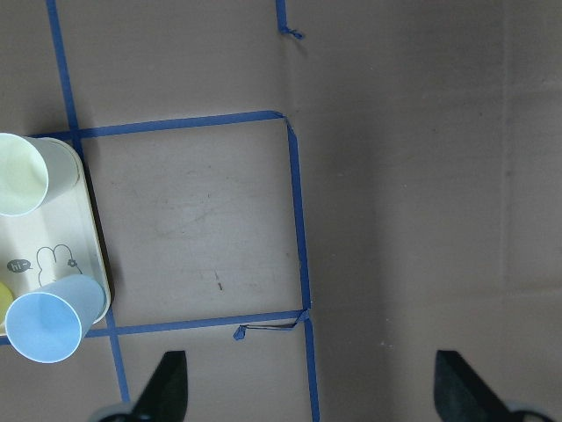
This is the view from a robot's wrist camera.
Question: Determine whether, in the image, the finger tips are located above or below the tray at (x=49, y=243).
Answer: Below

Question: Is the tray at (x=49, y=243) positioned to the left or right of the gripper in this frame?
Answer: Left

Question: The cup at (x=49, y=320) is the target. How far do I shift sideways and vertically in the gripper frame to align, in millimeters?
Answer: 279 mm to the left, 98 mm down

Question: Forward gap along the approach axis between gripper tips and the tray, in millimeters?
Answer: About 315 mm

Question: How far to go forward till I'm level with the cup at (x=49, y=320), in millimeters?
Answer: About 288 mm

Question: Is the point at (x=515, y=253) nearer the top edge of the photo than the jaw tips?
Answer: Yes

